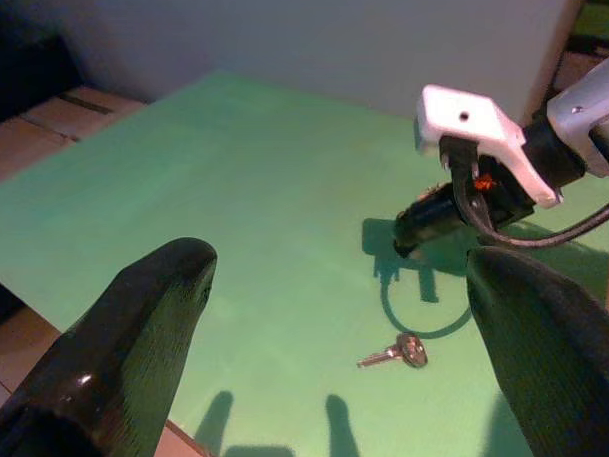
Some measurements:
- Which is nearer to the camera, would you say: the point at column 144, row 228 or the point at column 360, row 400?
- The point at column 360, row 400
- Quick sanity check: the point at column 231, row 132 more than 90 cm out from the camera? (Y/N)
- N
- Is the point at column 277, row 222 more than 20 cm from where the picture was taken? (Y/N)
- Y
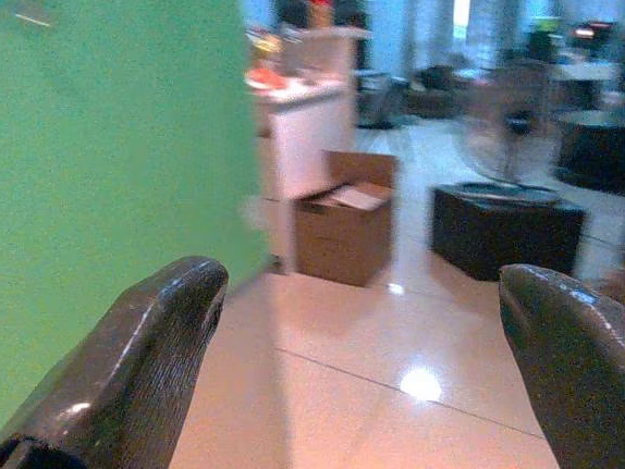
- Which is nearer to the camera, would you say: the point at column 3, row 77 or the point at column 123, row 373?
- The point at column 123, row 373
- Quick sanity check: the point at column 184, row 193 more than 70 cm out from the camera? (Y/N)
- N
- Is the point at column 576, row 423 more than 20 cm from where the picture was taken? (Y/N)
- N
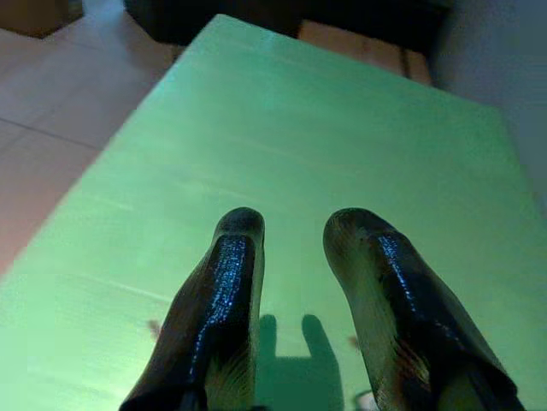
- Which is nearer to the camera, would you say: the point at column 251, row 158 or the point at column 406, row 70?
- The point at column 251, row 158
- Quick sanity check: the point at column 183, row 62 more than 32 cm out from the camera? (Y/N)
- Y
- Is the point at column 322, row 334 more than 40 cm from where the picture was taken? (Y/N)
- N
